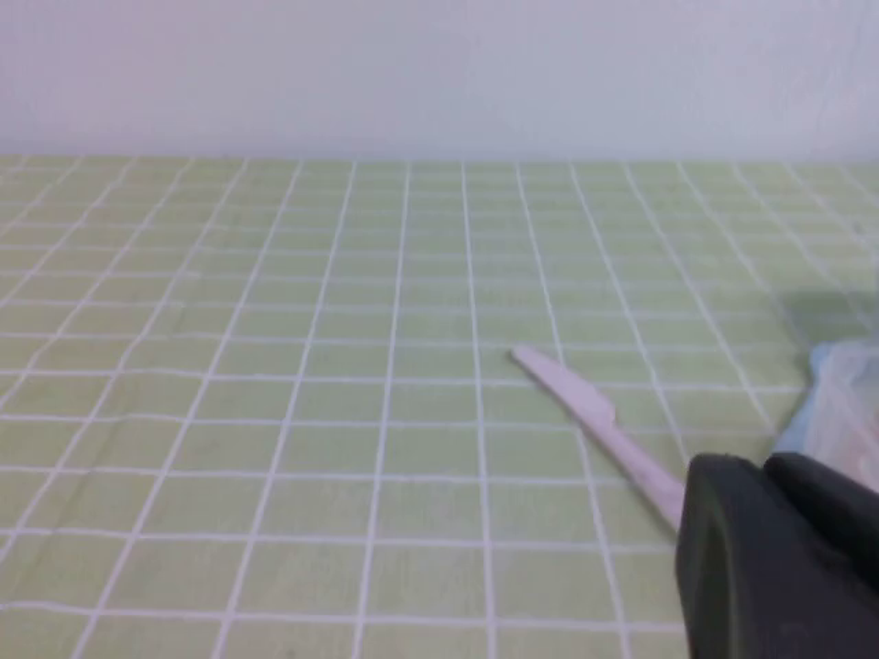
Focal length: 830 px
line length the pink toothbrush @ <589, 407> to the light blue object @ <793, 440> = 0.095 metres
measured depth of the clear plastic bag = 0.329 metres
